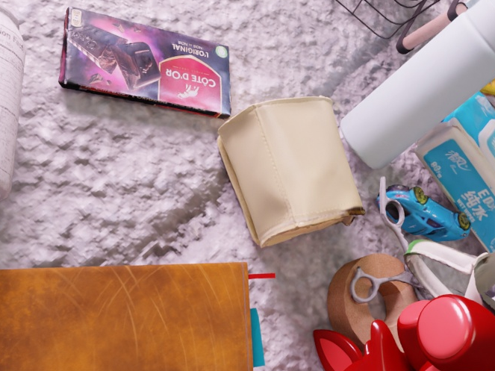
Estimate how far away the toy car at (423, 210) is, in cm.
69.0
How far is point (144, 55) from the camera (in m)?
0.590
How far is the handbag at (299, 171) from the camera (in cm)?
61.0
